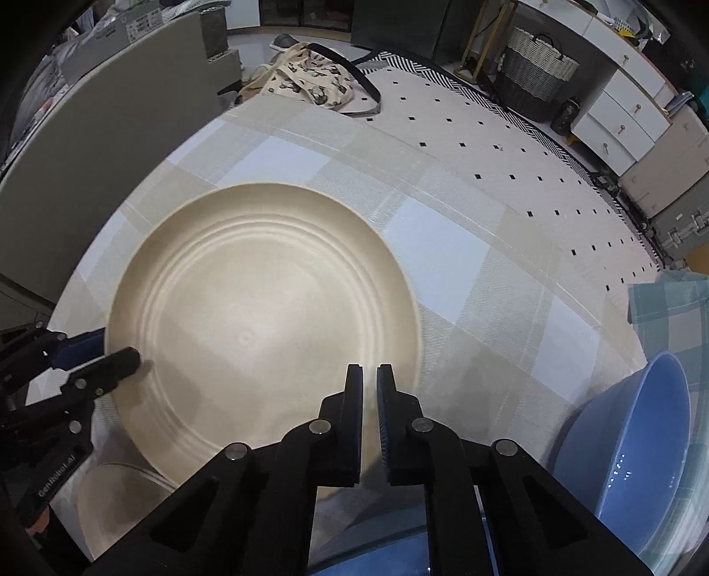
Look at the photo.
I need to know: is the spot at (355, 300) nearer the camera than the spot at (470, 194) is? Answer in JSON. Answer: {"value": true}
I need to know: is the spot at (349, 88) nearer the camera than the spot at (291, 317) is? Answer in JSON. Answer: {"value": false}
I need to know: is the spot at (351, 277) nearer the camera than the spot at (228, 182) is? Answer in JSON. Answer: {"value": true}
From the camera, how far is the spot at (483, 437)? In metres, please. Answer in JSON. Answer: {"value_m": 0.158}
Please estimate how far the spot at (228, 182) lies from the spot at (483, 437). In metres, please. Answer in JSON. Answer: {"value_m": 0.283}
